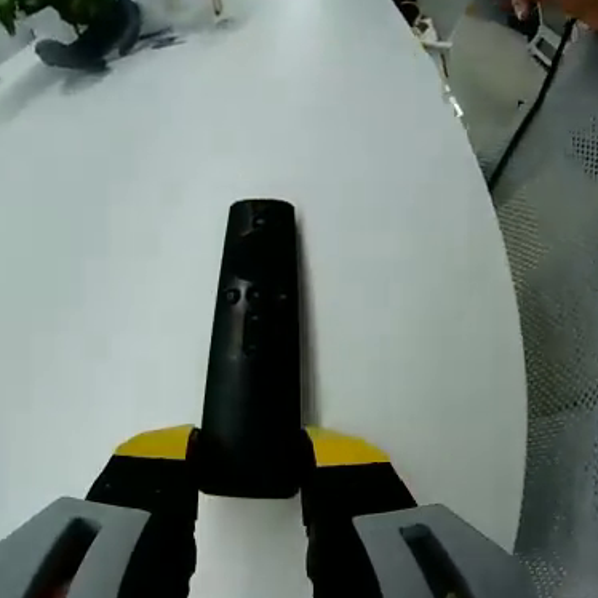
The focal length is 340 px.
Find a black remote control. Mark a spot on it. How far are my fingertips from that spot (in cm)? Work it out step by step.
Where the fingertips would meet: at (247, 390), depth ≈ 12.4 cm
Black remote control: at (248, 440), depth ≈ 10.9 cm
Forward = object depth - fingertip depth = 10.9 - 12.4 = -1.5 cm
Right of the fingertips ≈ 0.1 cm
Down from the fingertips ≈ 1.4 cm
Total distance = √(forward² + right² + down²) = √((-1.5)² + 0.1² + 1.4²) = 2.1 cm
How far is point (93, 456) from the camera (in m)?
0.130
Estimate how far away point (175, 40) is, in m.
0.426
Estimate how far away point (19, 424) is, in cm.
13.9
